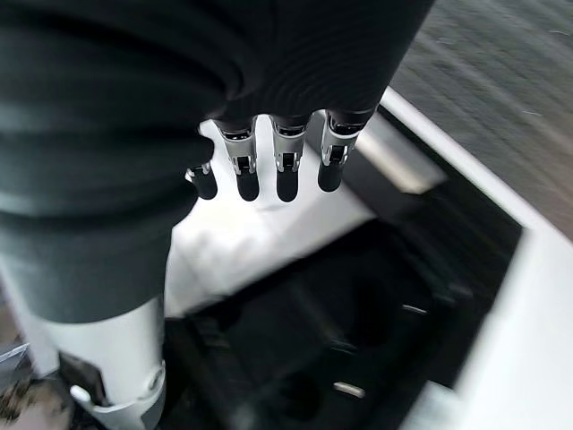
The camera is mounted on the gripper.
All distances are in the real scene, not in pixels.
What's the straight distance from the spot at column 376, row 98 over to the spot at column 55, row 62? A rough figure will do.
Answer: Approx. 8 cm
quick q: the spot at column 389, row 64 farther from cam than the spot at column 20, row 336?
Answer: No
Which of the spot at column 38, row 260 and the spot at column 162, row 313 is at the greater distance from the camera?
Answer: The spot at column 162, row 313
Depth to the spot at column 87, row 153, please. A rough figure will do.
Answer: Approx. 4 cm
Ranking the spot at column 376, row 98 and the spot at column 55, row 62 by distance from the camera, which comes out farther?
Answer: The spot at column 376, row 98
